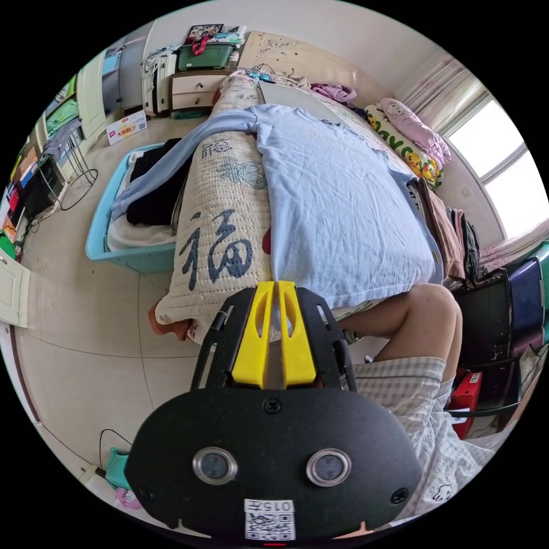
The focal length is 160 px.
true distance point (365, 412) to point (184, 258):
0.22 m
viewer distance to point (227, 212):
0.19 m
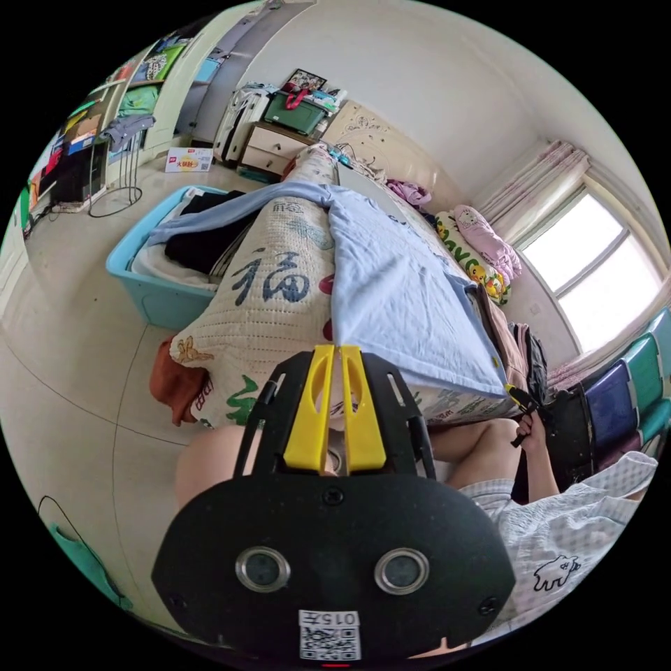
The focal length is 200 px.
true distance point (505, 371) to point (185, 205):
1.25 m
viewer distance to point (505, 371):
0.50 m
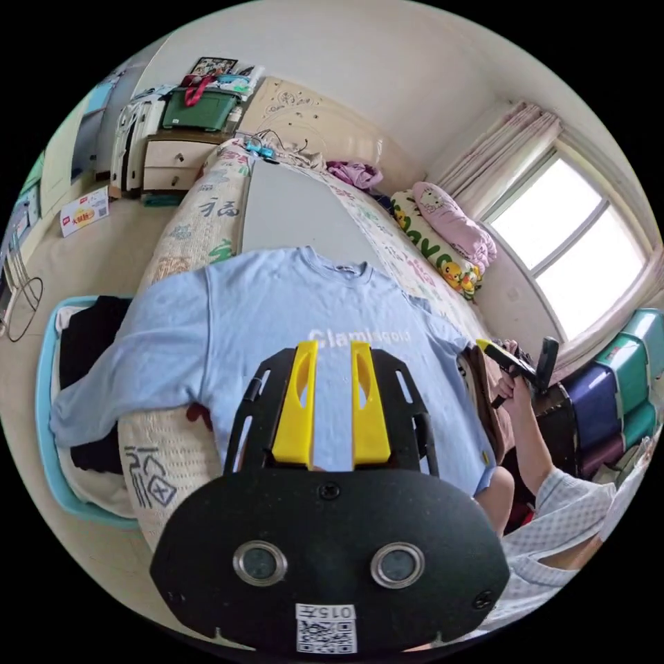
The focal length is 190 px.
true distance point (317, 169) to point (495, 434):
1.79 m
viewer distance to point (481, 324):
1.21 m
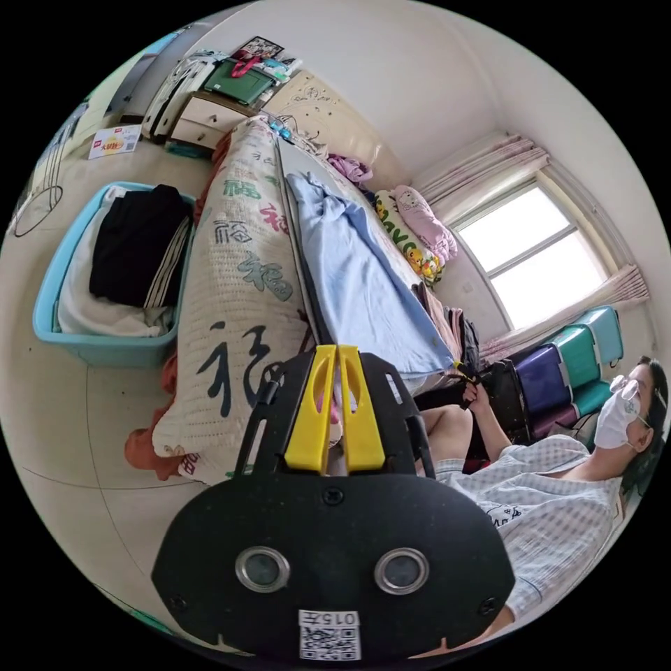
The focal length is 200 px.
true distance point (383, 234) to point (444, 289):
1.03 m
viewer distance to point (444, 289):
1.87 m
